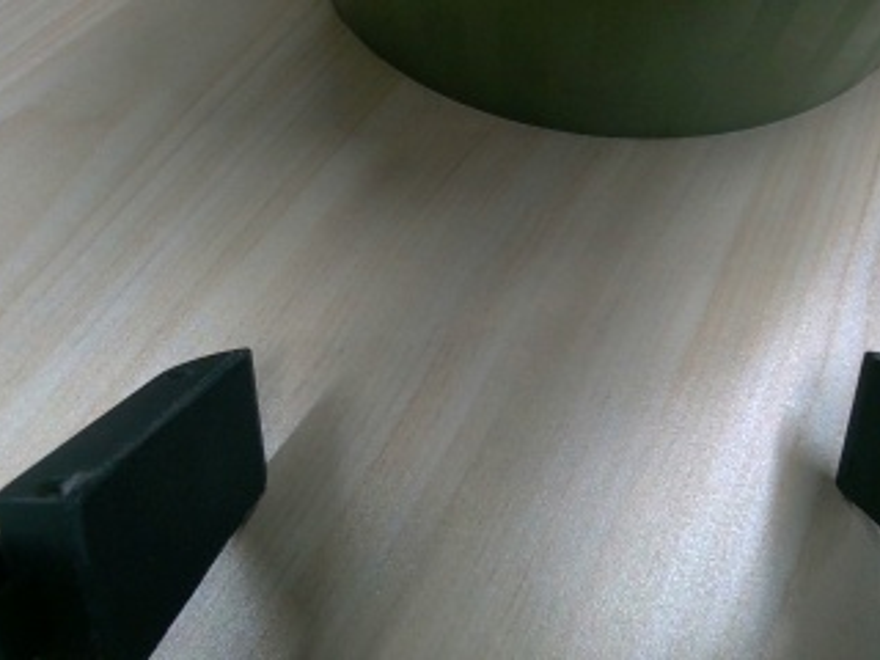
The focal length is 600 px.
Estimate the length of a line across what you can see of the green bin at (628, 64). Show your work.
Actual span ≈ 11.1 cm
Opposite edges: (394, 68), (875, 68)
Span in pixels = 875 − 394 = 481 px
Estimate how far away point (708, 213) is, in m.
0.124
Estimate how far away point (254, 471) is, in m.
0.082
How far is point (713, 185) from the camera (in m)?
0.127
